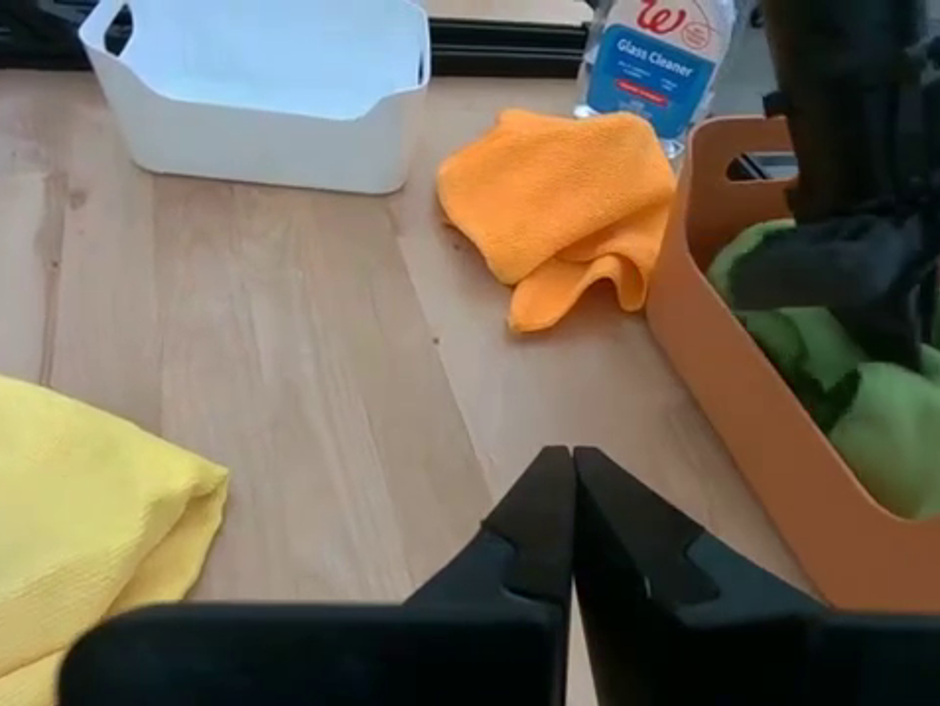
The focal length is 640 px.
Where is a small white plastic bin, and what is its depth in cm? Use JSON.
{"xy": [263, 89], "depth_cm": 47.7}
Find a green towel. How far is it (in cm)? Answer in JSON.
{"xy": [911, 423], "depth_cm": 28.7}
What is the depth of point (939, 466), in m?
0.278
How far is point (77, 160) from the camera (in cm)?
40.0
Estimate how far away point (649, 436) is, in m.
0.349
